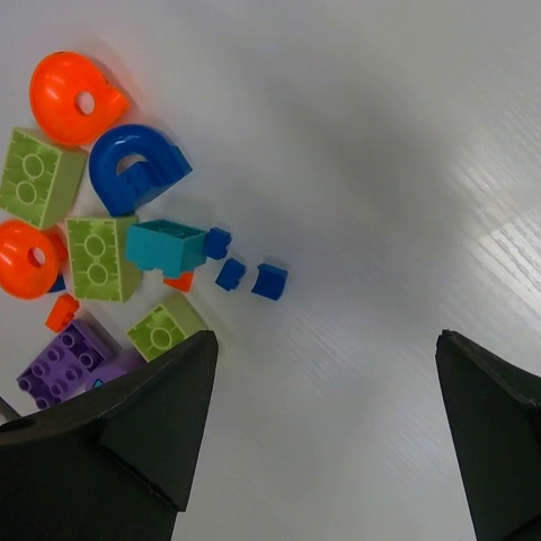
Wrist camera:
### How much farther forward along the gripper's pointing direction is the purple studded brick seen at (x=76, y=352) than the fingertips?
5.9cm

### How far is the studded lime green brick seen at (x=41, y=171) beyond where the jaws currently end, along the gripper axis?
12.6cm

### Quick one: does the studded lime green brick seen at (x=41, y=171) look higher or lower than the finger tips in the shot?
Higher

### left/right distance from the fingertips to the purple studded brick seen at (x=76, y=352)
Left by 15.2cm

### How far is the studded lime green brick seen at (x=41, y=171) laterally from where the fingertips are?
Left by 16.1cm

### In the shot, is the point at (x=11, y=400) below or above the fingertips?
Below

